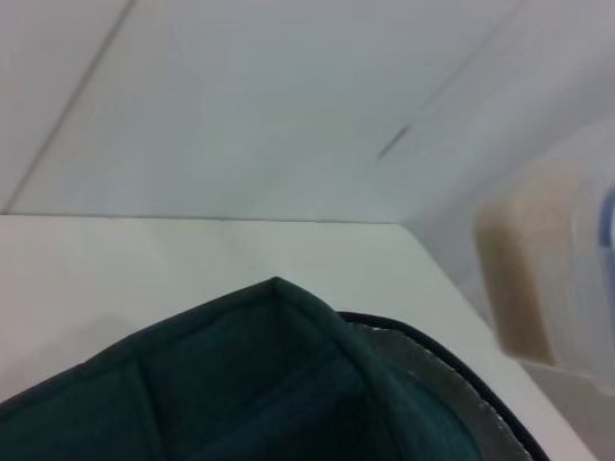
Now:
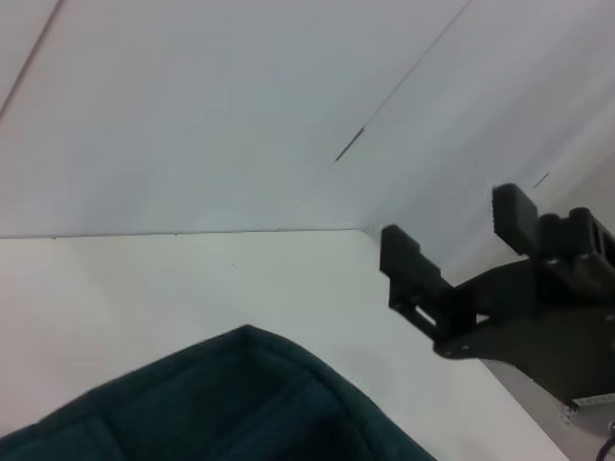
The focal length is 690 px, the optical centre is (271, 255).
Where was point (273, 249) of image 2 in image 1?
[314, 239]
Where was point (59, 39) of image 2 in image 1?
[125, 34]
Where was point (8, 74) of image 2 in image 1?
[78, 65]
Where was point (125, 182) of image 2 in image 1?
[177, 168]
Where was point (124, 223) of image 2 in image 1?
[174, 207]
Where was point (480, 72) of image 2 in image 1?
[527, 73]
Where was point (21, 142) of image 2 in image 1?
[85, 128]
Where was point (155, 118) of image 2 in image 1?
[207, 110]
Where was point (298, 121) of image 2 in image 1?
[343, 116]
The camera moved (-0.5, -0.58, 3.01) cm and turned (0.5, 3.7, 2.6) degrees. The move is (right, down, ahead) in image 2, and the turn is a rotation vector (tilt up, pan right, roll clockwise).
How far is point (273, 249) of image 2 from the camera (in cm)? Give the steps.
In image 1: (314, 239)
Lens distortion: small
Corrected for the turn = (314, 239) rotated by (-0.5, -3.7, -2.6) degrees = (269, 244)
Disparity in y = 244 - 249 = -5 px, too small to triangulate
Depth ≈ 72.9 cm
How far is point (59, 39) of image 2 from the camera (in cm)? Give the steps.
In image 1: (125, 34)
Lens distortion: small
Corrected for the turn = (125, 34) rotated by (-0.5, -3.7, -2.6) degrees = (68, 45)
Disparity in x = 68 - 59 = 9 px, too small to triangulate
Depth ≈ 37.2 cm
